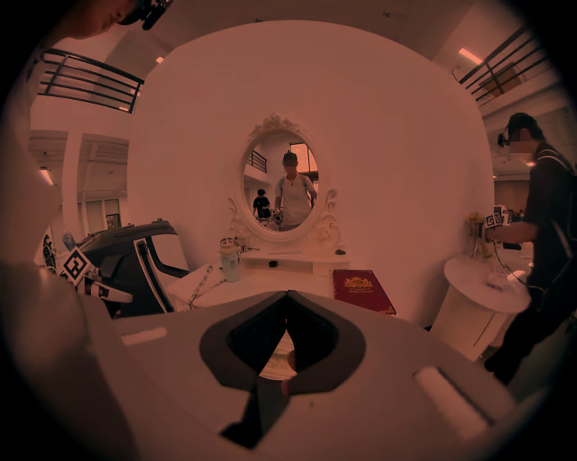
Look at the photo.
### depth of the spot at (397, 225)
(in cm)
About 60.8cm

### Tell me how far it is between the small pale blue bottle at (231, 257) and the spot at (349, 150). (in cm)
About 77.5cm

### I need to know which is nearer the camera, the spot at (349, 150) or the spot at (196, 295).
The spot at (196, 295)

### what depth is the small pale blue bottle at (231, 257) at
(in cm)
About 58.8cm

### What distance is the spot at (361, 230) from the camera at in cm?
About 65.5cm

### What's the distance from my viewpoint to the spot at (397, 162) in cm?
About 56.0cm

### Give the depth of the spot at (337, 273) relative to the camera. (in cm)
About 55.9cm

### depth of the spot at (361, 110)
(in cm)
About 54.9cm

